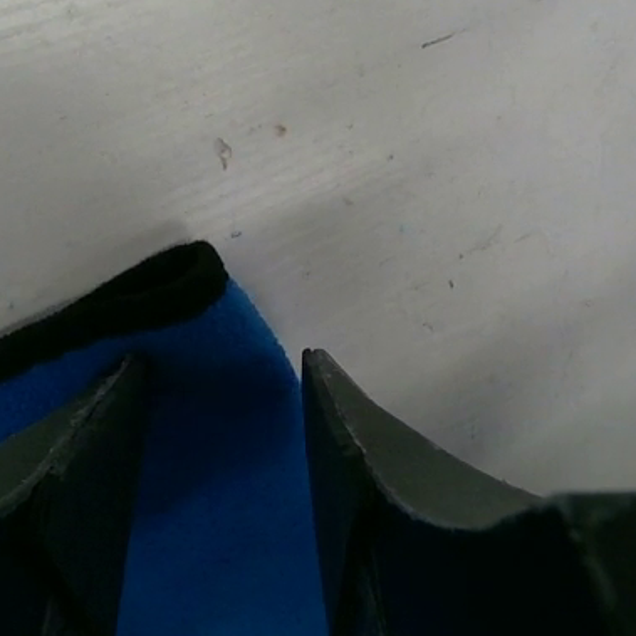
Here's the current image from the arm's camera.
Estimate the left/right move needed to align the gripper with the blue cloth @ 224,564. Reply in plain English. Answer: Seen from the wrist camera, the blue cloth @ 224,564 is offset from the fingertips by 0.2 cm to the left.
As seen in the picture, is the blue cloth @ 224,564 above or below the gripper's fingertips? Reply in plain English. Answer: In the picture, the blue cloth @ 224,564 is below the gripper's fingertips.
